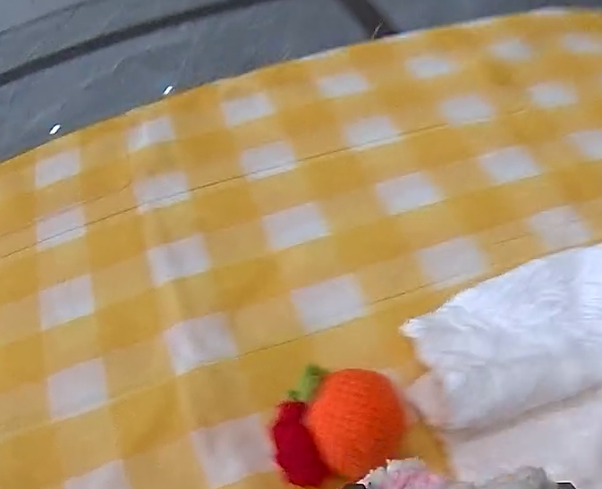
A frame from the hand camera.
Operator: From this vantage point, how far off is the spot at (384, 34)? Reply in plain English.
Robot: The depth is 1220 millimeters.
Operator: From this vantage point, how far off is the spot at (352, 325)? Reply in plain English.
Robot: The depth is 303 millimeters.
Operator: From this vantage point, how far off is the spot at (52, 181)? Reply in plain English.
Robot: The depth is 393 millimeters.
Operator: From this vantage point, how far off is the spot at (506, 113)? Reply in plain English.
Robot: The depth is 395 millimeters.
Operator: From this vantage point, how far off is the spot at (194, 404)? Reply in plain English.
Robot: The depth is 284 millimeters.
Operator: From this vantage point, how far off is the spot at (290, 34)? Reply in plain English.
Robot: The depth is 1244 millimeters.
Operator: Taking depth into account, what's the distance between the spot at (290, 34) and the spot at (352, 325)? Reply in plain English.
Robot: Straight line: 1040 millimeters.
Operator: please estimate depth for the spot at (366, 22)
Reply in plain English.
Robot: It's roughly 1254 millimeters from the lens.
